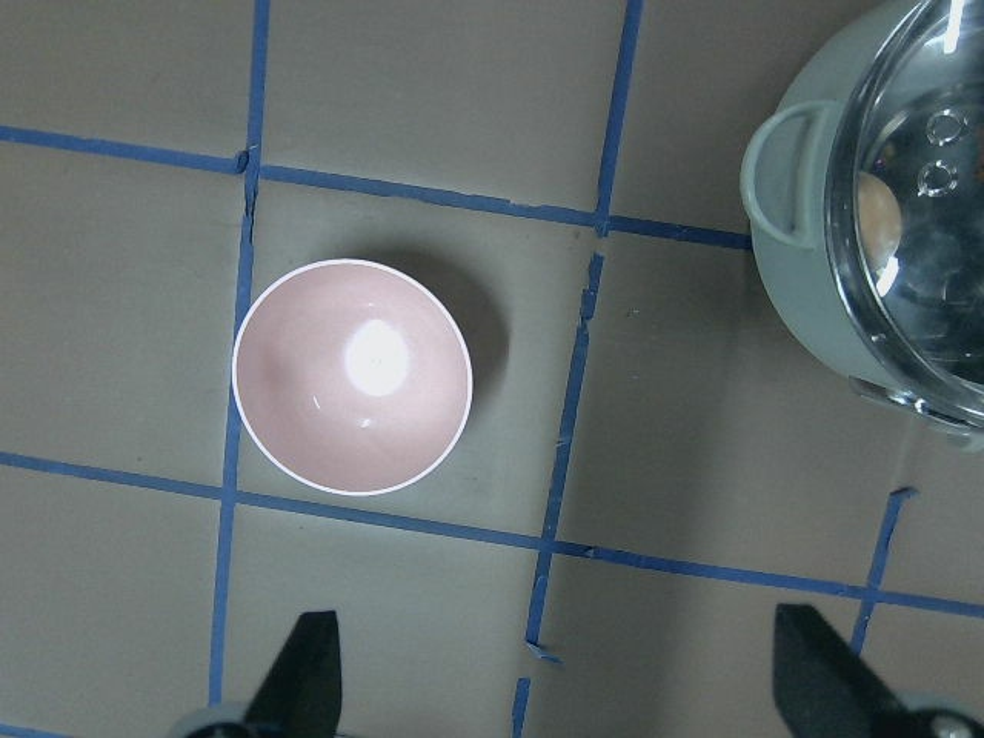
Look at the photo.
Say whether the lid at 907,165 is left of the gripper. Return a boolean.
False

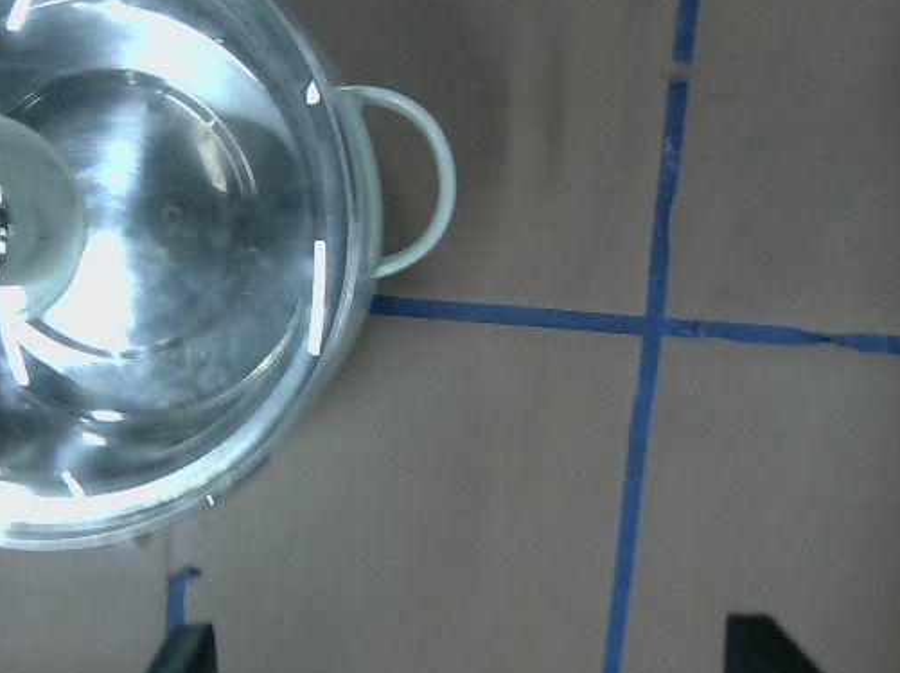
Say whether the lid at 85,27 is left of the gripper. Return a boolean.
True

